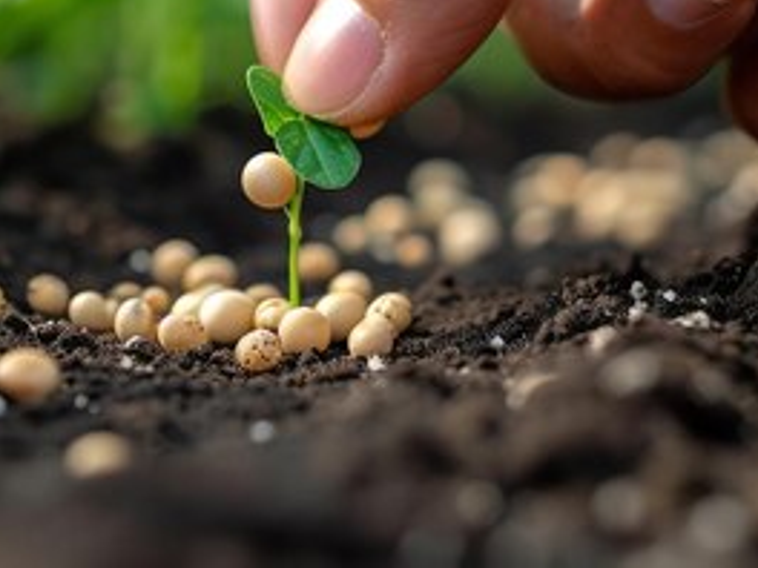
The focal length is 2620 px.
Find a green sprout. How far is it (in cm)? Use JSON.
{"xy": [302, 153], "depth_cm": 30.4}
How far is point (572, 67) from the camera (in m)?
0.352
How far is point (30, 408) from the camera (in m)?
0.266
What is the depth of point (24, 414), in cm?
26.4
